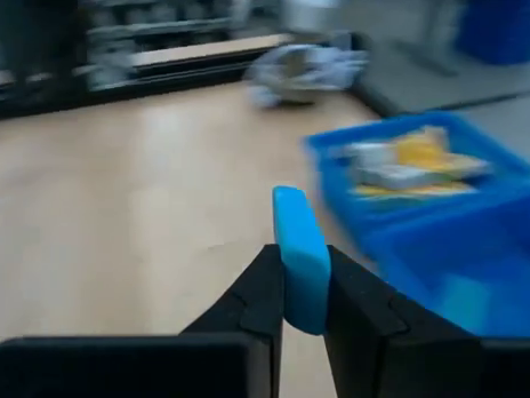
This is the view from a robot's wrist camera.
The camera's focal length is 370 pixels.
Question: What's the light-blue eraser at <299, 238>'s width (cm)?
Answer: I'd say 1.1 cm.

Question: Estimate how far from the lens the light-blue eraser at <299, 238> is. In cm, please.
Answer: The camera is 9.7 cm from the light-blue eraser at <299, 238>.

